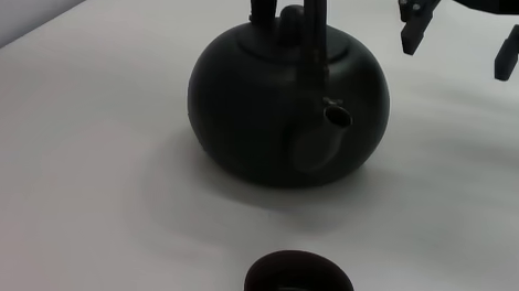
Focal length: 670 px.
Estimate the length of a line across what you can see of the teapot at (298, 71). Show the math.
Actual span: about 12.1 cm
Opposite edges: (227, 31), (387, 121)
Span in pixels = sqrt((387 - 227)^2 + (121 - 31)^2) = 184 px
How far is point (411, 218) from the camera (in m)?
0.416
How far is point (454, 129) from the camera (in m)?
0.521
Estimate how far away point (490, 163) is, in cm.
48.1
